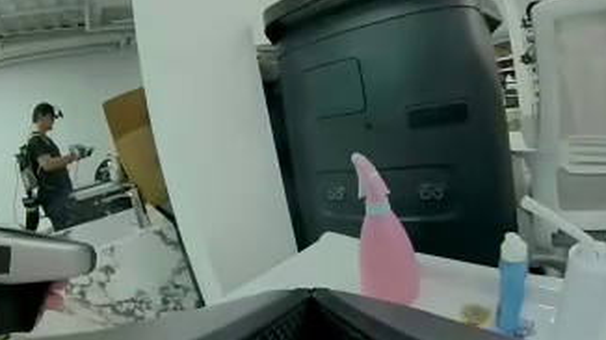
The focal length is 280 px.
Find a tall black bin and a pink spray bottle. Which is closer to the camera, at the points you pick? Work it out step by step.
Tall black bin: pixel (387, 69), depth: about 55.8 cm
Pink spray bottle: pixel (387, 253), depth: about 34.2 cm
Compare the depths: 34.2 < 55.8
Closer: pink spray bottle
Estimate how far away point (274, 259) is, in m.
0.70
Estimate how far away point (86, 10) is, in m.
2.30
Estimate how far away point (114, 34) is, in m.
3.04
